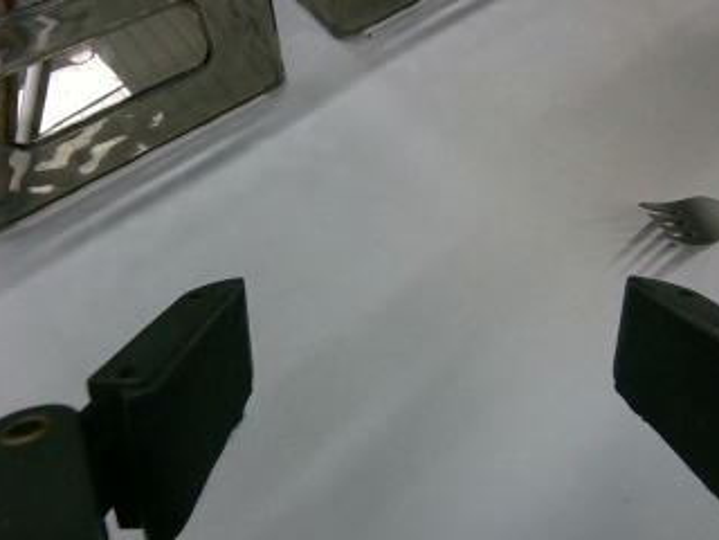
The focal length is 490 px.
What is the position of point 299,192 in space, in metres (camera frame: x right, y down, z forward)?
(-0.026, -0.034, 0.218)

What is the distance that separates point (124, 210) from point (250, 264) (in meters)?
0.06

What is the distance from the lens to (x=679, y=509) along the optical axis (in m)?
0.16

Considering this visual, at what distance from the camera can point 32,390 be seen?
184mm

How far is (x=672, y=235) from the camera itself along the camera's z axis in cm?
20.4

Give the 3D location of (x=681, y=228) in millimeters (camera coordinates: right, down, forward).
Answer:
(143, -19, 206)

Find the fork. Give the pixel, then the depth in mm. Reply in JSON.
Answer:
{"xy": [695, 214], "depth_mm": 208}

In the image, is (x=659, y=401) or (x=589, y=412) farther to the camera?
(x=589, y=412)

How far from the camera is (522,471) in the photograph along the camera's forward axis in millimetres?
168

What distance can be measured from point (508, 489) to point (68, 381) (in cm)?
16.4

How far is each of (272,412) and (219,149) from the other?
122 mm

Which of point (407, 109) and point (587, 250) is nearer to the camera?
point (587, 250)

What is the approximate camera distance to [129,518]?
0.227ft

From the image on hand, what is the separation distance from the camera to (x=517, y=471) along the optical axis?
6.60 inches

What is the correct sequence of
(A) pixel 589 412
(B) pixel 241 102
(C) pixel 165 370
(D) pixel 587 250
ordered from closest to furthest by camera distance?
(C) pixel 165 370, (A) pixel 589 412, (D) pixel 587 250, (B) pixel 241 102

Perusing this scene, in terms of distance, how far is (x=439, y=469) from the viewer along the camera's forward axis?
16.9 cm

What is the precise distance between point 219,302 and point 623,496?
15.7 cm

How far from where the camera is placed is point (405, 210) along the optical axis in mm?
212
